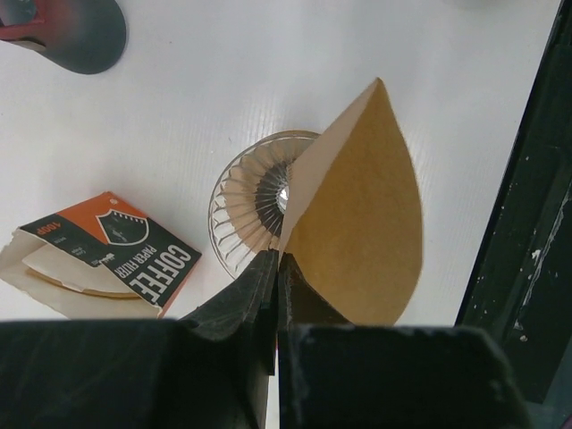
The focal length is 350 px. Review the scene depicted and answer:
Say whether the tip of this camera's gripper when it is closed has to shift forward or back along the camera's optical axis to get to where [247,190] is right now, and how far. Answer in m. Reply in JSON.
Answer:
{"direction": "forward", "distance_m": 0.102}

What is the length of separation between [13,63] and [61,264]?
9.21 inches

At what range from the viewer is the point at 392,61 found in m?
0.36

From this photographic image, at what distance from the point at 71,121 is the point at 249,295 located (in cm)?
39.9

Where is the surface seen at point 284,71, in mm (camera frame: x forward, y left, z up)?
(365, 5, 153)

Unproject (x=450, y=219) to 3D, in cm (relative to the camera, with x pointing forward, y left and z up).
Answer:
(39.6, -18.3, -0.2)

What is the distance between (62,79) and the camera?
377 mm

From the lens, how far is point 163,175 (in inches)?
15.69

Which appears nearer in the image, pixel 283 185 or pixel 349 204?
pixel 349 204

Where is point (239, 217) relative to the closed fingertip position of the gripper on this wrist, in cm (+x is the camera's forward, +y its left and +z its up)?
(10.6, 3.2, 1.6)

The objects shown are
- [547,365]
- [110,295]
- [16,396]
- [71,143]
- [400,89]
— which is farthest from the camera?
[547,365]

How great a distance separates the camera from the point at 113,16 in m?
0.34

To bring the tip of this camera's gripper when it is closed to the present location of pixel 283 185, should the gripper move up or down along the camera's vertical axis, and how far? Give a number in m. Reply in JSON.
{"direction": "up", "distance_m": 0.039}

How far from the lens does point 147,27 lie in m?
0.36

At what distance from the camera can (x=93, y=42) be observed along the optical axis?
0.33 m

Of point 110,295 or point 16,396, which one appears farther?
point 110,295

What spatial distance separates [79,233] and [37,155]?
16.0 cm

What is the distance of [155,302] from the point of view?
296 mm

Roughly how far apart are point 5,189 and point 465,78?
0.53m

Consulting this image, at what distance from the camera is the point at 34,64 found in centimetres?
37.5

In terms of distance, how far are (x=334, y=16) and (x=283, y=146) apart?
195mm

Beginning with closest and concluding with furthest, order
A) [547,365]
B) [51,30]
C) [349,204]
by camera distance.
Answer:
[349,204] → [51,30] → [547,365]

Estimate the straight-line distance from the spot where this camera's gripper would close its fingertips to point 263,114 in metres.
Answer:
0.26

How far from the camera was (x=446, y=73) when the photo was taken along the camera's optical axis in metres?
0.36

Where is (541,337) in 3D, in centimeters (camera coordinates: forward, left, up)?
(42.2, -30.7, -14.6)

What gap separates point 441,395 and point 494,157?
0.41 meters

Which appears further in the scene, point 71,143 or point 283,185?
point 71,143
